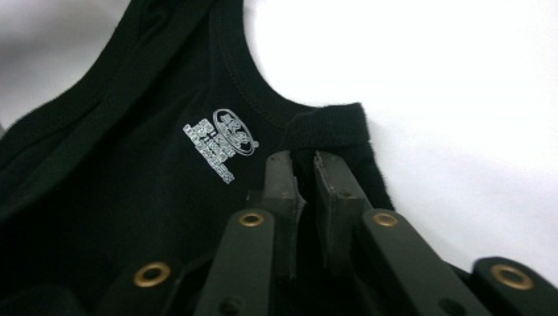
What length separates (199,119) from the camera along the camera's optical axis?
126 millimetres

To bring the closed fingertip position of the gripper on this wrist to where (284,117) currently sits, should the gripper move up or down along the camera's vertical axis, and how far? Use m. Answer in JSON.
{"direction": "up", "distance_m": 0.024}

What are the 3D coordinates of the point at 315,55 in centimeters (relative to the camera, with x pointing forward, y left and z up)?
(15.1, -1.9, 5.4)

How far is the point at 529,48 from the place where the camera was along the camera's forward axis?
0.461ft

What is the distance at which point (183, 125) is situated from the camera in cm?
12.7

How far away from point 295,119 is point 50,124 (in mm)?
123

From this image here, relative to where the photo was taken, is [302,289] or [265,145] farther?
[265,145]

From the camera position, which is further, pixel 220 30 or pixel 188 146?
pixel 220 30

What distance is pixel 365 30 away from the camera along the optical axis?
0.15 metres

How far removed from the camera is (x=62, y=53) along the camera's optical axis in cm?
16.9

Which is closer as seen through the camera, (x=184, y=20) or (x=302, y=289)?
(x=302, y=289)

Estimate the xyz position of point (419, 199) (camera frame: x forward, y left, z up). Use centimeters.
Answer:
(11.9, -5.9, -1.8)

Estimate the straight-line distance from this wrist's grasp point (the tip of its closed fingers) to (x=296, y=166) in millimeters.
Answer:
9

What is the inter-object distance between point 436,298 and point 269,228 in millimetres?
35

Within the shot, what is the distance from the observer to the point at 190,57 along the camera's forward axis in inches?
6.16

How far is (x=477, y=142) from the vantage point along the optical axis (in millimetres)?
126

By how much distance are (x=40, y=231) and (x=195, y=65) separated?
4.05 inches

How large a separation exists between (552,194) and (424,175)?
0.05m

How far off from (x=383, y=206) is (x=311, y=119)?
0.04 m

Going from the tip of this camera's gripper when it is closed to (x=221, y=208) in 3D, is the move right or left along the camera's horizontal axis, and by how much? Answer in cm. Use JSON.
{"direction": "left", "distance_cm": 3.0}

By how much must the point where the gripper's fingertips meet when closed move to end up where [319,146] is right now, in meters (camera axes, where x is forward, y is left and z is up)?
(-0.006, -0.006, 0.010)

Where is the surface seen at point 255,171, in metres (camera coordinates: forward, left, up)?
(0.113, 0.009, -0.006)

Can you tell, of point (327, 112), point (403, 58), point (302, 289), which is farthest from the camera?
point (403, 58)

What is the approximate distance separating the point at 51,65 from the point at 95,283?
0.13 metres

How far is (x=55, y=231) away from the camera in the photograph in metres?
0.12

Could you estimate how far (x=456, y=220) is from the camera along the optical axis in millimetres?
115

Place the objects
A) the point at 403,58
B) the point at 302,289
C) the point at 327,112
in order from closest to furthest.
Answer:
1. the point at 302,289
2. the point at 327,112
3. the point at 403,58
